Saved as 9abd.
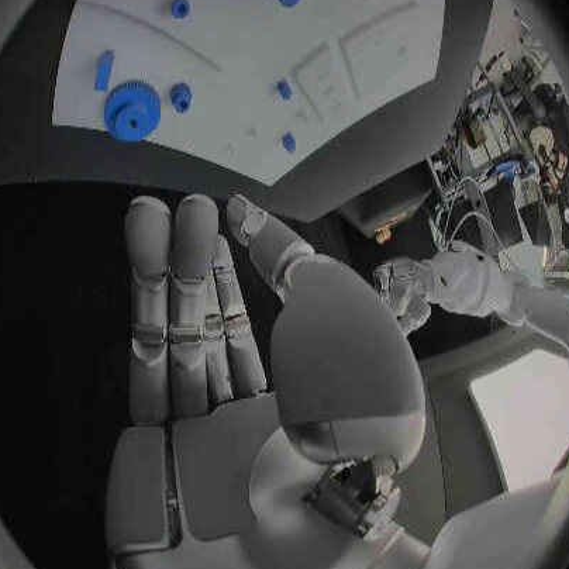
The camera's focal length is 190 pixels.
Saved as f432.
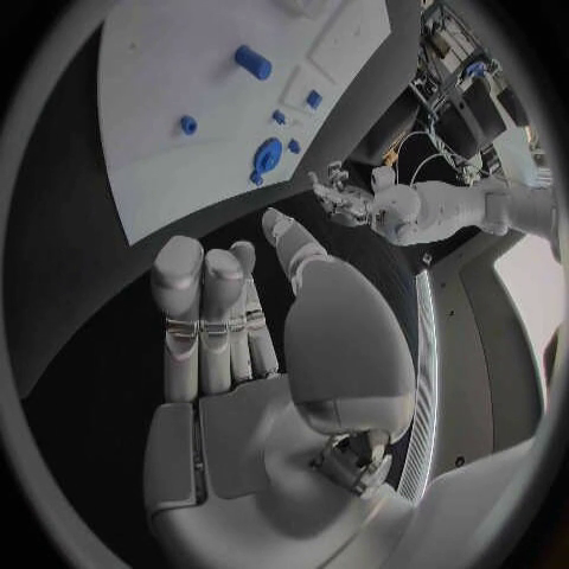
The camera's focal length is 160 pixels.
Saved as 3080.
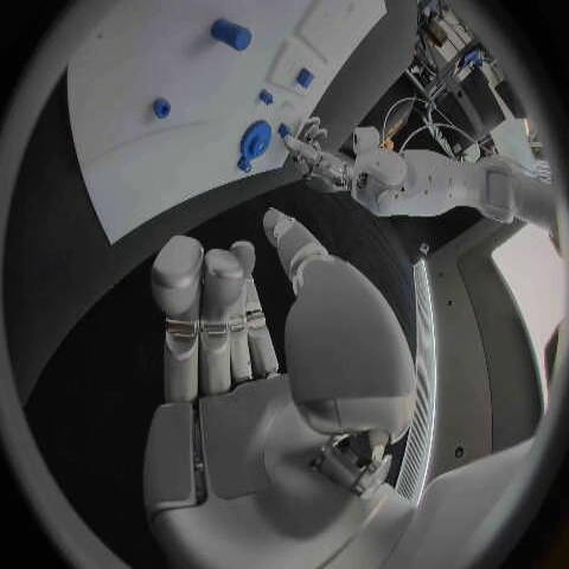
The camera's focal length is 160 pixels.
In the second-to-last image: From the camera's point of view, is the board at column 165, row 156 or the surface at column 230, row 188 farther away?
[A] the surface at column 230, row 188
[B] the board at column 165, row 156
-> A
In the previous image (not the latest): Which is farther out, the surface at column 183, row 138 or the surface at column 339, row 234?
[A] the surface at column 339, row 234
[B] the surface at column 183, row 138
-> A
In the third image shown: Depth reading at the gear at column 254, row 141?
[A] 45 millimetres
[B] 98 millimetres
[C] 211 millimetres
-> C
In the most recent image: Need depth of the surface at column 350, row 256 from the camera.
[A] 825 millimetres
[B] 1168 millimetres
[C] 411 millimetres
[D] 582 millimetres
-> B
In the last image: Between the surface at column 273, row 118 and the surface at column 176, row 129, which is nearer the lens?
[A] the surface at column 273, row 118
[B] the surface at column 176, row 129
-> B
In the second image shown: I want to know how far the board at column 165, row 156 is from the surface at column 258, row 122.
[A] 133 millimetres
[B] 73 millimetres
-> A
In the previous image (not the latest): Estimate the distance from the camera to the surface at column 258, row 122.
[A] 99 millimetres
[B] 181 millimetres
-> B
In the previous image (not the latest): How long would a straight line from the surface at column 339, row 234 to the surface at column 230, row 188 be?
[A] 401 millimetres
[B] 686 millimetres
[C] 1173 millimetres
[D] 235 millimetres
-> C
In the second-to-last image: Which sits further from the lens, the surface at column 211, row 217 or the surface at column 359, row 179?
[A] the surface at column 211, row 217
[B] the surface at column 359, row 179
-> B
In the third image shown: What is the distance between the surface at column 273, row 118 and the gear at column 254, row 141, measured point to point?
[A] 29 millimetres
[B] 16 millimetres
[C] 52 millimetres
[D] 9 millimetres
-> C
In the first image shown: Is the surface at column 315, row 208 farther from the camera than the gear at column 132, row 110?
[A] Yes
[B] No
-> A
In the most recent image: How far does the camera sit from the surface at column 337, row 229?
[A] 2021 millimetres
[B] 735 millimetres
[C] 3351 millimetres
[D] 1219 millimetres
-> D
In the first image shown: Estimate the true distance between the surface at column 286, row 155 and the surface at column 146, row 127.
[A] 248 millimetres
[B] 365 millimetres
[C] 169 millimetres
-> A
